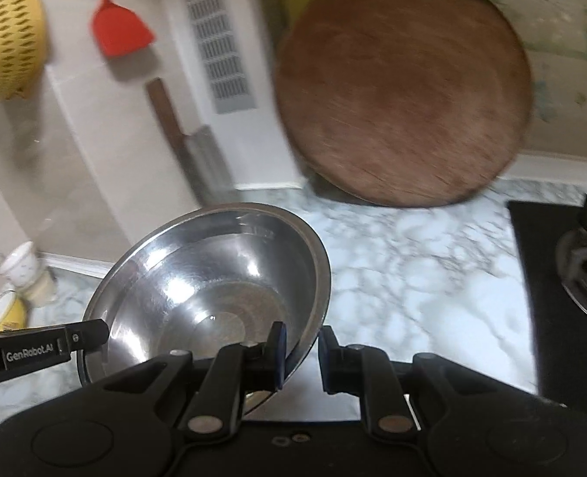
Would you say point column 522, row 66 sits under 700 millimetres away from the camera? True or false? true
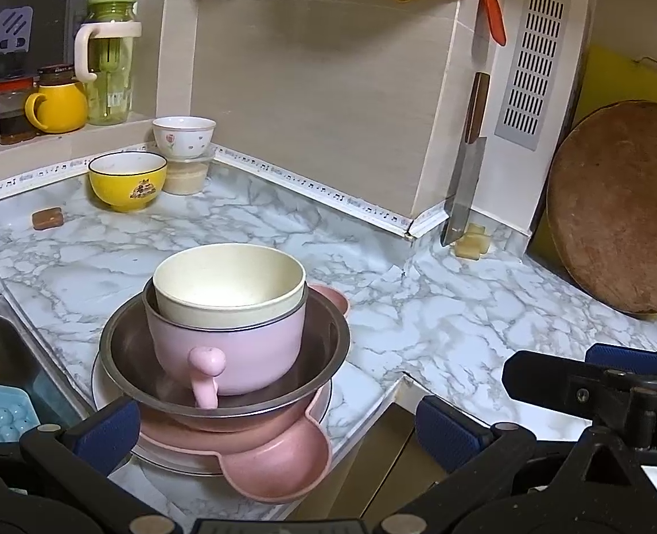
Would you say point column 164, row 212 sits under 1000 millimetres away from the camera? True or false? true
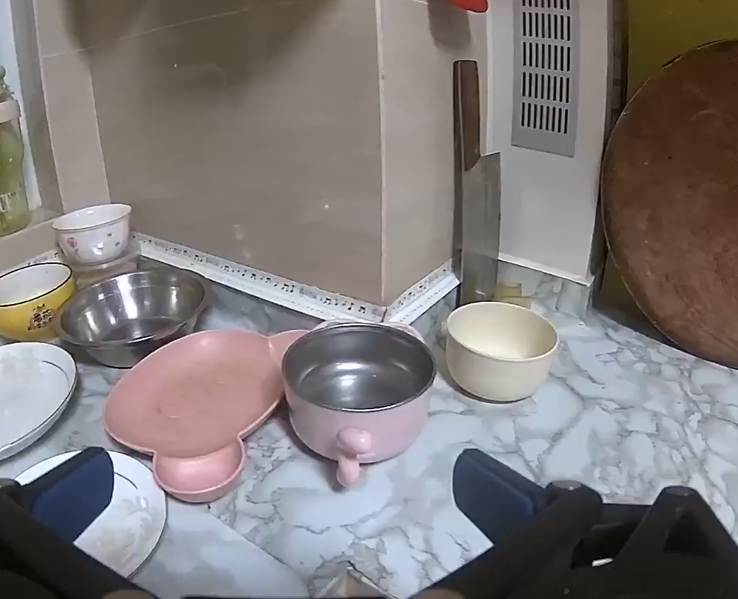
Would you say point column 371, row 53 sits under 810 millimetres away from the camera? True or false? true
